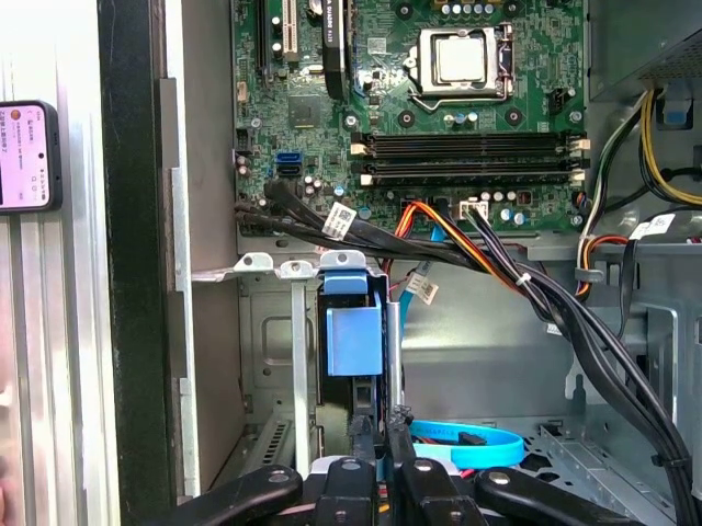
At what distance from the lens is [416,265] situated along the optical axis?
274 millimetres

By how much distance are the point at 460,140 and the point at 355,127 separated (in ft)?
0.238

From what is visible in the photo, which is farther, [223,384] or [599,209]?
[599,209]

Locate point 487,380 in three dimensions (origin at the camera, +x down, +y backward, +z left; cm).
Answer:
(8.6, -32.8, -10.3)

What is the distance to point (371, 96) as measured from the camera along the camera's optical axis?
0.302m

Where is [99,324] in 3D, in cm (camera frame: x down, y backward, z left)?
(4.3, -32.7, 19.1)

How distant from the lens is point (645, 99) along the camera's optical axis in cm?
29.0

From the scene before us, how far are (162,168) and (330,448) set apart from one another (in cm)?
12.5

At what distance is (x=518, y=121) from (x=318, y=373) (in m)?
0.234

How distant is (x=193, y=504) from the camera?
9.5 centimetres

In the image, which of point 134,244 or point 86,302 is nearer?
point 134,244

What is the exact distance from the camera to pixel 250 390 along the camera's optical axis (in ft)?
1.057

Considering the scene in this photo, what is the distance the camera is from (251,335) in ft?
1.060

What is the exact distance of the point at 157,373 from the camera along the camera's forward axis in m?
0.151

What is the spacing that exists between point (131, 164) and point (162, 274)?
0.129 ft

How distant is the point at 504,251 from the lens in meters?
0.255

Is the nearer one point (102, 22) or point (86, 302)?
point (102, 22)
